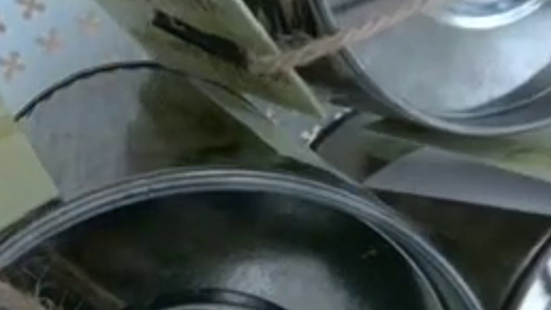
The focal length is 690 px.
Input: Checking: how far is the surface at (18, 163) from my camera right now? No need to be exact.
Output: 9cm.
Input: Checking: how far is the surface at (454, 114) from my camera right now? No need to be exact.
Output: 13cm.
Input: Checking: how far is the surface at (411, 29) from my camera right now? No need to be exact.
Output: 12cm.
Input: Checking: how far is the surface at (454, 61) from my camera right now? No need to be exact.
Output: 13cm.
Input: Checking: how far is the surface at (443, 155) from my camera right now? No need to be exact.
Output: 13cm.
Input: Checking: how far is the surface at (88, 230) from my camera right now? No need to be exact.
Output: 8cm.
